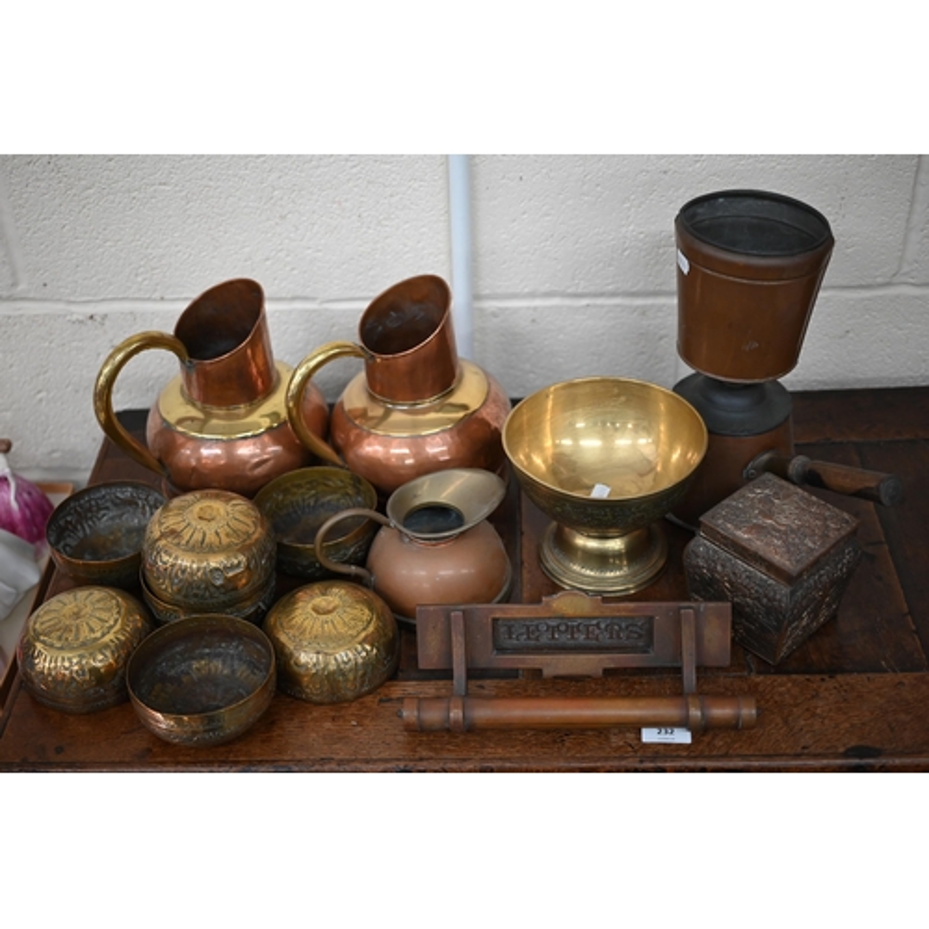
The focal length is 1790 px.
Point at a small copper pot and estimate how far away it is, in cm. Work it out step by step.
Pixel: (433, 543)
Edge pixels: (329, 569), (491, 526)
Span in pixels = √((491 - 329)² + (569 - 526)²) = 168 px
Real span ≈ 15.5 cm
Depth = focal length · real span / span in pixels = 1790 · 15.5 / 168 = 165.1 cm
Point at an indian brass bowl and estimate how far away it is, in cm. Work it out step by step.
Pixel: (604, 476)
Edge pixels: (602, 591), (606, 378)
Span in pixels = √((606 - 602)² + (591 - 378)²) = 213 px
Real span ≈ 20.8 cm
Depth = focal length · real span / span in pixels = 1790 · 20.8 / 213 = 174.8 cm
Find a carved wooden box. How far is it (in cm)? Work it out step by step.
Pixel: (773, 563)
Edge pixels: (766, 660), (779, 478)
Span in pixels = √((779 - 766)² + (660 - 478)²) = 182 px
Real span ≈ 16.4 cm
Depth = focal length · real span / span in pixels = 1790 · 16.4 / 182 = 161.3 cm
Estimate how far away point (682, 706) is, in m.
1.556
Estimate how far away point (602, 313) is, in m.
1.921
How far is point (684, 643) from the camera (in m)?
1.572
